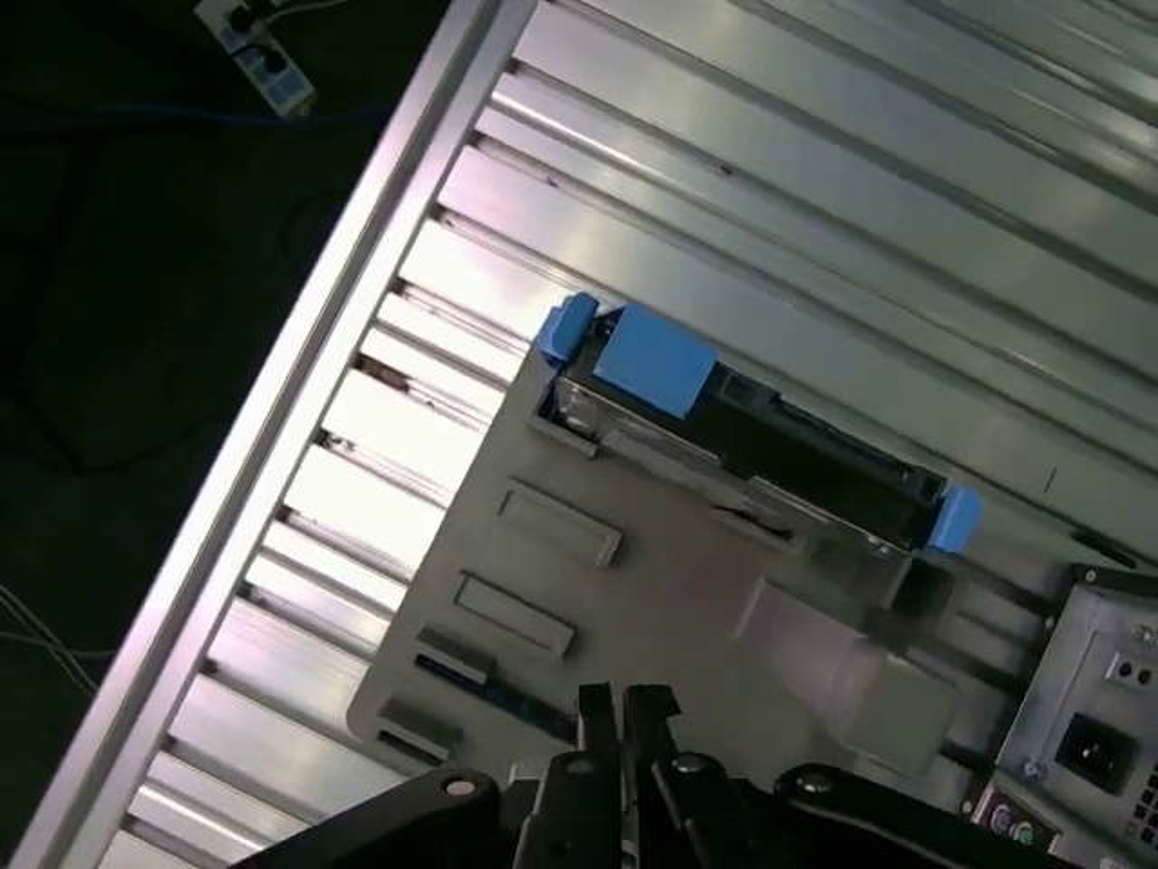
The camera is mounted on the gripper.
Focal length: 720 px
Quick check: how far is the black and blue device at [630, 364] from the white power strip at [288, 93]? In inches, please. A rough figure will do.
48
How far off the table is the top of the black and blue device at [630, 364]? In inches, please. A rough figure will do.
6
